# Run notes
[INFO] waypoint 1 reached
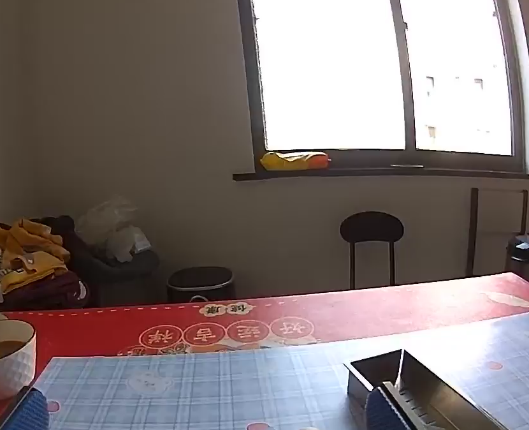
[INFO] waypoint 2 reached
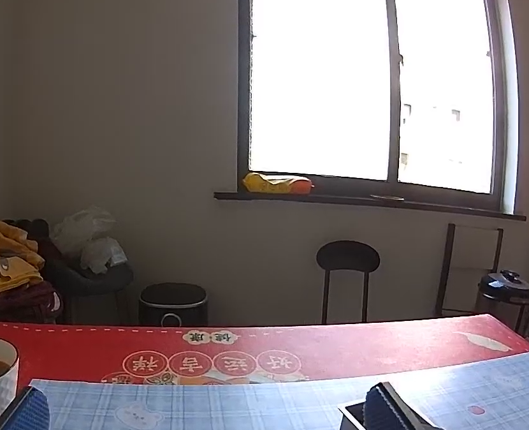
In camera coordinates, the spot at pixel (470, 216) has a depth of 5.5 ft.
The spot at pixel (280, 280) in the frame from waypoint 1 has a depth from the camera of 5.0 ft.
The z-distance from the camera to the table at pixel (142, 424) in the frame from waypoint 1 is 1.3 ft.
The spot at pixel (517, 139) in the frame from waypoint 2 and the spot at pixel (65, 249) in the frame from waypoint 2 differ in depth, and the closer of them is the spot at pixel (65, 249) in the frame from waypoint 2.
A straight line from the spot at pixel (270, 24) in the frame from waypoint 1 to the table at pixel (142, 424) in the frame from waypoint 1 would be 5.1 ft long.
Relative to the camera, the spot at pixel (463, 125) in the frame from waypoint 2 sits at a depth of 5.8 ft.
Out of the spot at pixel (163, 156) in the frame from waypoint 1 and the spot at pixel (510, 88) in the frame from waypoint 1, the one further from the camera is the spot at pixel (510, 88) in the frame from waypoint 1.
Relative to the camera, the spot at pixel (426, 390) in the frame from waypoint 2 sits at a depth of 1.8 ft.
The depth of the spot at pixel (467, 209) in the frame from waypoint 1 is 5.2 ft.
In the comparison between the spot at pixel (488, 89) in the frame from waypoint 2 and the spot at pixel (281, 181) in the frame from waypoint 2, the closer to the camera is the spot at pixel (281, 181) in the frame from waypoint 2.
